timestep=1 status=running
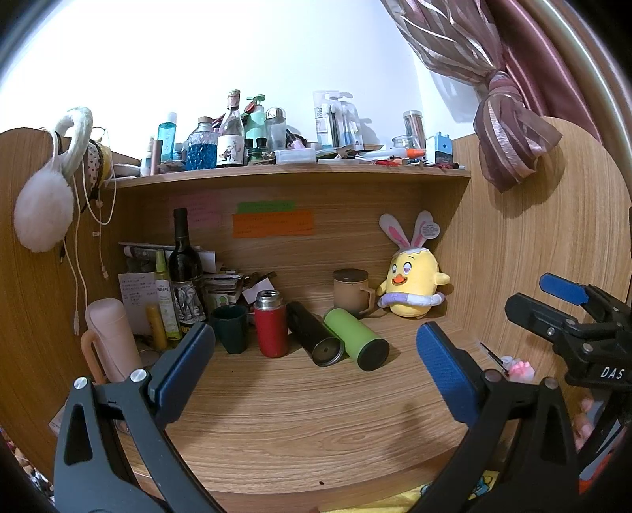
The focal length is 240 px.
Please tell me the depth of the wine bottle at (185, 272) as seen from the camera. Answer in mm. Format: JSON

{"answer_mm": 413}

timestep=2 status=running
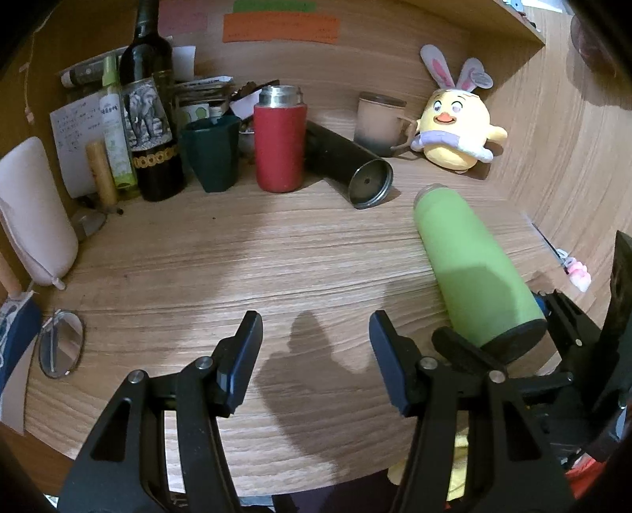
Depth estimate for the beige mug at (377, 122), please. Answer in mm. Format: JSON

{"answer_mm": 375}

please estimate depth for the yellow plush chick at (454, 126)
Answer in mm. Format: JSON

{"answer_mm": 347}

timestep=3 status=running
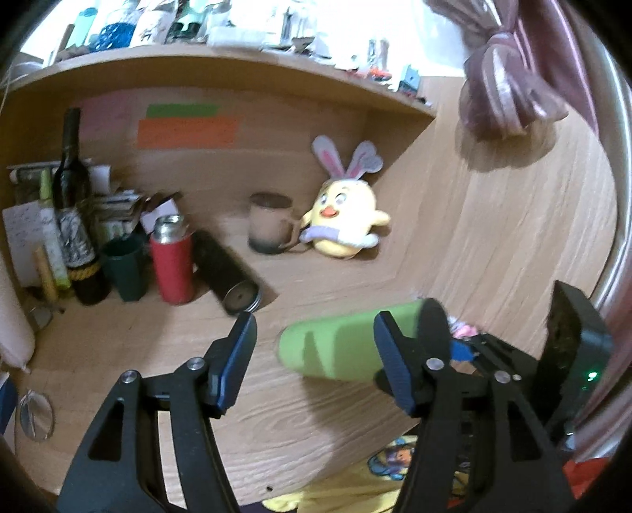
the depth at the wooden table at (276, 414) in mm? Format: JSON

{"answer_mm": 212}

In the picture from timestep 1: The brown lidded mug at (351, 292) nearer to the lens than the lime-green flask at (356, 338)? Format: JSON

{"answer": false}

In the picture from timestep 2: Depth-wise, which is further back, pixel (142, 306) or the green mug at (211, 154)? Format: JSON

{"answer": "green mug at (211, 154)"}

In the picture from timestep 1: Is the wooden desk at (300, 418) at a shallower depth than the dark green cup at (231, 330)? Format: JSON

{"answer": true}

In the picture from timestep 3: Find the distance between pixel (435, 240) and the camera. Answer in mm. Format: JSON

{"answer_mm": 428}

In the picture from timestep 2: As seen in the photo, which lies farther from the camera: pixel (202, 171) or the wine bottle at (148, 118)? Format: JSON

{"answer": "pixel (202, 171)"}

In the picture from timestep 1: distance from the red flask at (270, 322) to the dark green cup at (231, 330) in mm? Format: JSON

{"answer_mm": 81}

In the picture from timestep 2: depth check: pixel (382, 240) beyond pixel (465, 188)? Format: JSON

{"answer": false}

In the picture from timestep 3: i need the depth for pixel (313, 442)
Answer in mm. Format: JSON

{"answer_mm": 188}

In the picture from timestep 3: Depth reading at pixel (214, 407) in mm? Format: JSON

{"answer_mm": 62}

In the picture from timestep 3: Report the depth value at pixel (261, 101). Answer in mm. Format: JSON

{"answer_mm": 424}

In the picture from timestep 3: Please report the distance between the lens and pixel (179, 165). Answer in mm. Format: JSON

{"answer_mm": 412}

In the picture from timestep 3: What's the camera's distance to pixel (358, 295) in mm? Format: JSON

{"answer_mm": 442}

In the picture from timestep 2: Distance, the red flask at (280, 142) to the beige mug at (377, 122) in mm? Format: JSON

{"answer_mm": 227}

